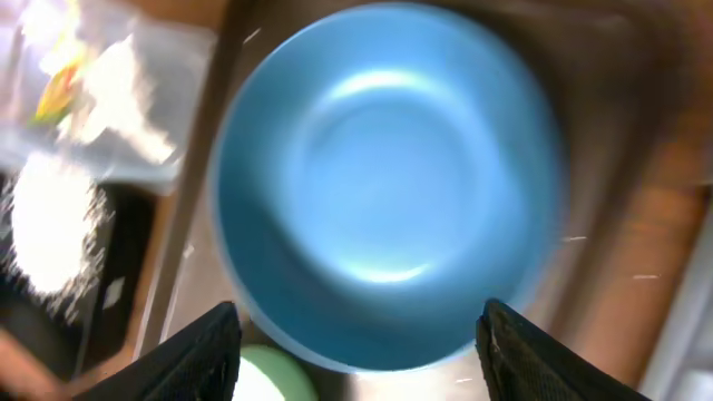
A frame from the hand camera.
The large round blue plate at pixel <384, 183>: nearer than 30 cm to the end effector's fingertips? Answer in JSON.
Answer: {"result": true}
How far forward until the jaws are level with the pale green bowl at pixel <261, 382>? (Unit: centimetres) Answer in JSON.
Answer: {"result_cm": 8.8}
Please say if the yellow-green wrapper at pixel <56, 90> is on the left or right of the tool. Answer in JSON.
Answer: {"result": "left"}
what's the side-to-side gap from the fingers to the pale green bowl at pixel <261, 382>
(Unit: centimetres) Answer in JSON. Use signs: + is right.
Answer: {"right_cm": -5.9}
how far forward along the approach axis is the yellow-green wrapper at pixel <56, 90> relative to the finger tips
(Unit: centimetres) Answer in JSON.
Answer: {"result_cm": 26.3}
